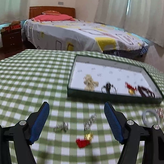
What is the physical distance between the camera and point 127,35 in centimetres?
120.6

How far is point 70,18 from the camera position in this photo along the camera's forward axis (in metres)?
1.874

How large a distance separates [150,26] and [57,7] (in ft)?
7.359

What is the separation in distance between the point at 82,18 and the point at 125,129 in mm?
2833

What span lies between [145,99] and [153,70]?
43.4 centimetres

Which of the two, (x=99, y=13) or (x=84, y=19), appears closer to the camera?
(x=99, y=13)

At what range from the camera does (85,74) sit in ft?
1.111

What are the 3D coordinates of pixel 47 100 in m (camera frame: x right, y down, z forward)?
(-0.086, 0.047, 0.228)

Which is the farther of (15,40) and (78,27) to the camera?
(15,40)

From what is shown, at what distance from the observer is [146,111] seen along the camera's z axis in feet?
0.748

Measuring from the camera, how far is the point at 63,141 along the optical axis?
158 millimetres

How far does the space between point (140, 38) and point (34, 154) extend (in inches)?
76.37

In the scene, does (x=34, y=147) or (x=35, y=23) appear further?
(x=35, y=23)

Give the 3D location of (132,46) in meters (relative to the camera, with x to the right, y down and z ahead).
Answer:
(0.589, -0.407, 0.955)

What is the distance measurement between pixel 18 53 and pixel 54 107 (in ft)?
1.499

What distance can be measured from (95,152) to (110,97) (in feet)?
0.451

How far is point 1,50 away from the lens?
1577mm

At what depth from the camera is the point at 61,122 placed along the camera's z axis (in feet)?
0.620

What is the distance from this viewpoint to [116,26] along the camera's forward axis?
1.624 meters

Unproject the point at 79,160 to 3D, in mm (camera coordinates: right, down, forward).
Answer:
(-2, 140, 130)

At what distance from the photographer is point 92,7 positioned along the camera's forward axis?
1.886 m

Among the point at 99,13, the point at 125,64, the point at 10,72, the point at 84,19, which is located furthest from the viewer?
the point at 84,19

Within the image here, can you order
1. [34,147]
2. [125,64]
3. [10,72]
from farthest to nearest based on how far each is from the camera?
[125,64] > [10,72] > [34,147]
